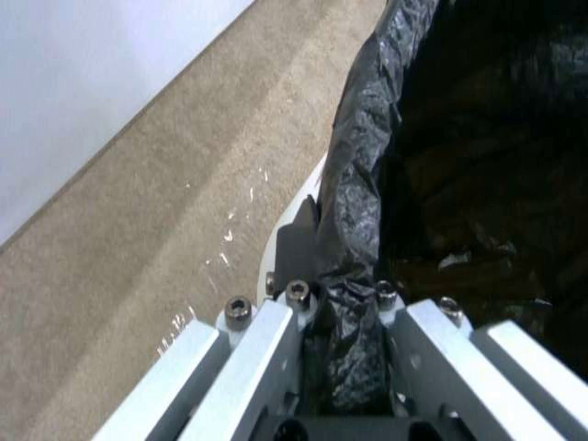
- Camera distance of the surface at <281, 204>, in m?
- about 0.529 m
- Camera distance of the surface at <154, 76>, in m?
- about 0.493 m
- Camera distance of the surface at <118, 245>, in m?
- about 0.419 m
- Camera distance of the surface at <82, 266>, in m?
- about 0.395 m
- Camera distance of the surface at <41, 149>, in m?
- about 0.362 m
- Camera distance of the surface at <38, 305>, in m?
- about 0.365 m
